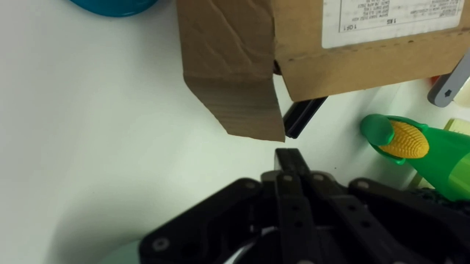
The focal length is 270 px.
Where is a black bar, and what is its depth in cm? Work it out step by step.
Position in the image: (304, 117)
Edge pixels: (292, 105), (310, 119)
Size in the image = sqrt((310 - 292)**2 + (119 - 105)**2) = 23 px
True size ~ 2.6 cm
Depth = focal length * true size / size in the image = 270 * 2.6 / 23 = 30.5 cm
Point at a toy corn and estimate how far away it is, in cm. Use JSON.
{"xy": [406, 140], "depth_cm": 27.9}
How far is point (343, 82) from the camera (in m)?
0.17
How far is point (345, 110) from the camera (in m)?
0.33
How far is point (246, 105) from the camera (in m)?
0.20
